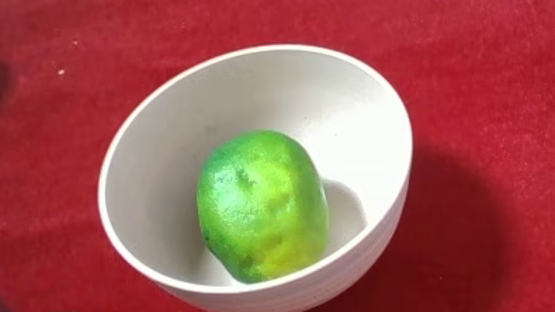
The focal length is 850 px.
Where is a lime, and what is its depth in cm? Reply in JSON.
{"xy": [262, 205], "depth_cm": 40.2}
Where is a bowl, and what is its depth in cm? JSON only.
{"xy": [361, 94], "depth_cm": 44.2}
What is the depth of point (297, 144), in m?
0.43
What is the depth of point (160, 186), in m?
0.44
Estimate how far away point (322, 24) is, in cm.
56.0
